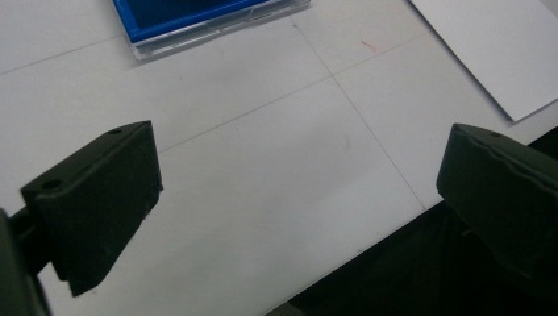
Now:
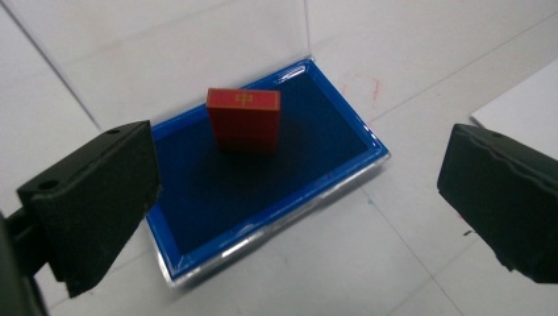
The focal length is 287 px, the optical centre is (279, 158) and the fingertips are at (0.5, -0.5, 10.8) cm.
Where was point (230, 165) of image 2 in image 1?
out of view
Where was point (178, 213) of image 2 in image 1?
[139, 4]
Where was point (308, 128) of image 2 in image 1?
out of view
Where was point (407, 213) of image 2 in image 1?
[322, 36]
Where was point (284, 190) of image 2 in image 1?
out of view
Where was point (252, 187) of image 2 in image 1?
out of view
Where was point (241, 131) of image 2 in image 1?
out of view
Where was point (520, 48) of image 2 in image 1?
out of view
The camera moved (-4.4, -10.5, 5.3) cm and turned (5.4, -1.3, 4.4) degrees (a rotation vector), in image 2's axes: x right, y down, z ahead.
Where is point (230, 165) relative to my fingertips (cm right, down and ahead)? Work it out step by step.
Same point in image 1: out of view, so can't triangulate
Depth ~ 15.9 cm
Right of the camera = (x - centre x) * depth / focal length = (230 - 279) * 15.9 / 287 = -2.7 cm
Down from the camera = (y - centre y) * depth / focal length = (165 - 158) * 15.9 / 287 = 0.4 cm
Offset = (right, down, depth) - fingertips = (-2.7, 0.4, 15.9) - (0.5, -0.5, 10.8) = (-3.2, 0.9, 5.1) cm
Would closing now pinch that exact spot? no
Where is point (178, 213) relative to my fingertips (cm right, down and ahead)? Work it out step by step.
Same point in image 1: (139, 4)
Lens distortion: small
Corrected for the turn = (139, 4) rotated by (-5.4, 1.3, -4.4) degrees = (143, 49)
Parallax in y = 49 - 213 = -164 px
Pixels from centre = 49 - 158 = -109 px
Depth = (focal length * move down - pixels from centre * move ahead) / parallax = (287 * (-10.5) - (-109) * 5.3) / (-164) = (-3013.5 - (-577.7)) / (-164) = -2435.8 / (-164) = 14.9 cm
Right of the camera = (x - centre x) * depth / focal length = (178 - 279) * 14.9 / 287 = -5.2 cm
Down from the camera = (y - centre y) * depth / focal length = (213 - 158) * 14.9 / 287 = 2.9 cm
Offset = (right, down, depth) - fingertips = (-5.2, 2.9, 14.9) - (0.5, -0.5, 10.8) = (-5.7, 3.4, 4.1) cm
Would closing now pinch that exact spot? no
